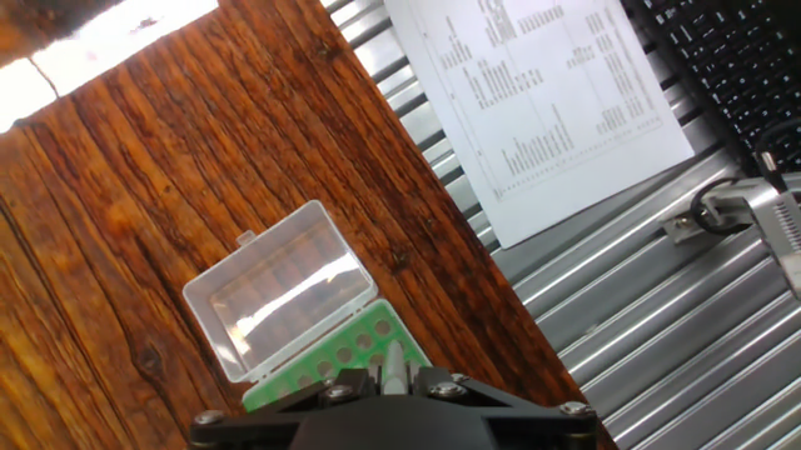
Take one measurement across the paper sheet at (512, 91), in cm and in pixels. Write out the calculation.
Physical size ≈ 21.0 cm
Endpoints: (443, 126), (632, 31)
Apparent size = √((632 − 443)² + (126 − 31)²) = 212 px
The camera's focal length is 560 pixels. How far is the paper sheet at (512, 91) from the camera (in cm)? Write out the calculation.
Distance from the camera = focal length × physical size / apparent size = 560 × 21.0 / 212 = 55.5 cm
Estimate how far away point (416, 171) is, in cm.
54.2
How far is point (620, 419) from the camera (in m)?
0.551
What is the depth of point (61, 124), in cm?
52.2
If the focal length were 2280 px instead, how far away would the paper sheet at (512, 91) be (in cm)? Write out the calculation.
Distance from the camera = focal length × physical size / apparent size = 2280 × 21.0 / 212 = 225.8 cm
